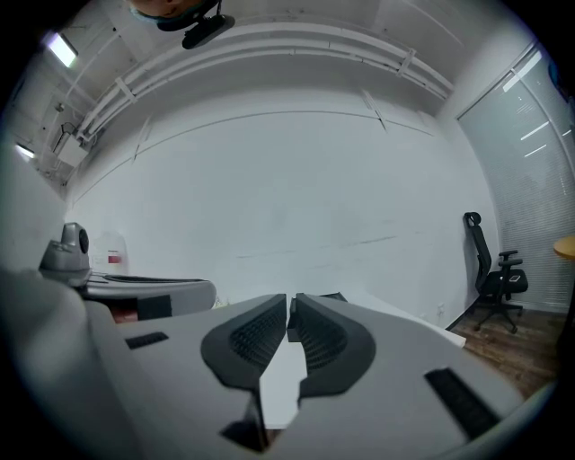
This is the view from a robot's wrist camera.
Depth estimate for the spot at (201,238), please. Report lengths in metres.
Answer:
It's about 0.723 m away.
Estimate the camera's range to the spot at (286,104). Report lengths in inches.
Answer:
It's roughly 35.1 in from the lens.
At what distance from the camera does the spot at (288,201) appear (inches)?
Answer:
Roughly 30.2 in.
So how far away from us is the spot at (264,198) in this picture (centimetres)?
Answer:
Close to 76.7 cm.
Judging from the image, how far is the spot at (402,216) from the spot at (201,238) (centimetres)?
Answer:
Somewhere around 130.0 cm.
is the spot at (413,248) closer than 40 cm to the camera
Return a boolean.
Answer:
false
